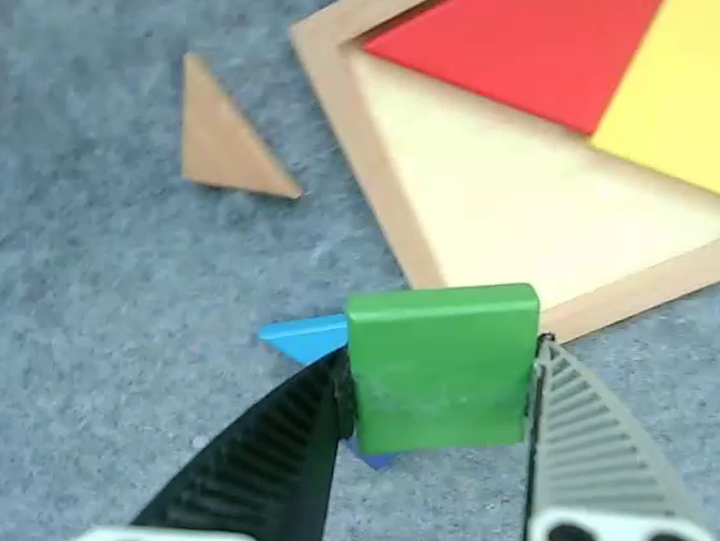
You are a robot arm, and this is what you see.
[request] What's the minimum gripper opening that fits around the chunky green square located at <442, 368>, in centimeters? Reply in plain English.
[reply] The breadth of the chunky green square located at <442, 368> is about 3.9 cm.
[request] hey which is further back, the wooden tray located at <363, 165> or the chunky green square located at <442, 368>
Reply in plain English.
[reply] Comparing the wooden tray located at <363, 165> with the chunky green square located at <442, 368>, the object at greater depth is the wooden tray.
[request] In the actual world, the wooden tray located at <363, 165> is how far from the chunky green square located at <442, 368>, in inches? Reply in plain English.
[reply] distance from the wooden tray located at <363, 165> to the chunky green square located at <442, 368> is roughly 2.7 in
